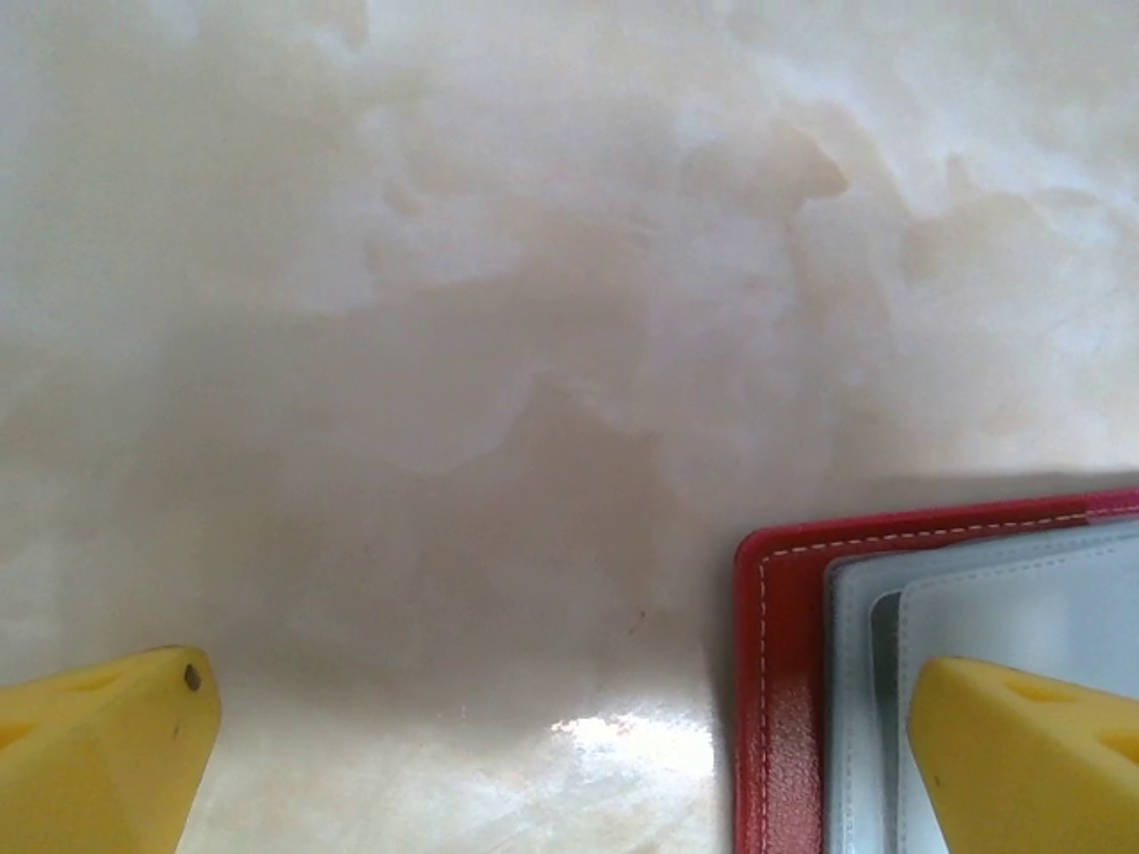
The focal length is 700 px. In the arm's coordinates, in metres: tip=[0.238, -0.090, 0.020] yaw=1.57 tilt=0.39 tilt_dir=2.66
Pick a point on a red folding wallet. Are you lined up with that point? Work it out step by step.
Red folding wallet: pixel (780, 561)
Going straight down, the gripper lands at: (550, 655)
Error right in the picture ≈ 0.032 m
Error up in the picture ≈ 0.015 m
Picture right, in the arm's axes = (cos(yaw), sin(yaw)) = (cos(1.57), sin(1.57)) = (0.001, 1.000)
Picture up, in the arm's axes = (-sin(yaw), cos(yaw)) = (-1.000, 0.001)
Move = error right * picture right + error up * picture up = 0.032 * (0.001, 1.000) + 0.015 * (-1.000, 0.001) = (-0.015, 0.032) m
New position = tip + move = (0.238, -0.090) + (-0.015, 0.032) = (0.223, -0.058) m
Distance to move = sqrt((-0.015)^2 + 0.032^2) = 0.035 m
Lined up (within 0.02 m)? 0.035 >= 0.02, so no
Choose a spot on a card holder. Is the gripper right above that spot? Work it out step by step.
Card holder: pixel (1058, 614)
Going straight down, the gripper lands at: (550, 655)
Error right in the picture ≈ 0.074 m
Error up in the picture ≈ 0.006 m
Picture right, in the arm's axes = (cos(yaw), sin(yaw)) = (cos(1.57), sin(1.57)) = (0.001, 1.000)
Picture up, in the arm's axes = (-sin(yaw), cos(yaw)) = (-1.000, 0.001)
Move = error right * picture right + error up * picture up = 0.074 * (0.001, 1.000) + 0.006 * (-1.000, 0.001) = (-0.006, 0.074) m
New position = tip + move = (0.238, -0.090) + (-0.006, 0.074) = (0.232, -0.016) m
Distance to move = sqrt((-0.006)^2 + 0.074^2) = 0.074 m
Lined up (within 0.02 m)? 0.074 >= 0.02, so no
